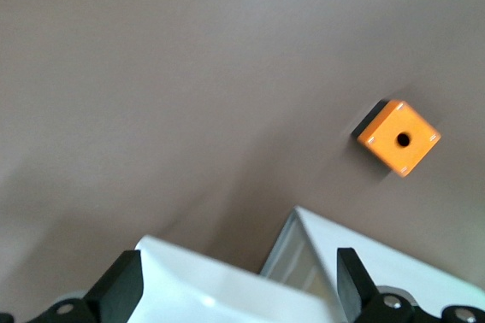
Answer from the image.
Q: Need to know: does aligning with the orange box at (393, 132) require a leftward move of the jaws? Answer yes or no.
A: No.
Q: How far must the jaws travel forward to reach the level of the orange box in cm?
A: The orange box lies ahead of the gripper tips, along the gripper axis, by 28.3 centimetres.
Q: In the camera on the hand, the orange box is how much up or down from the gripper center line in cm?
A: The up/down move of the end effector in its own frame that lines it up with the orange box is 2.9 centimetres up.
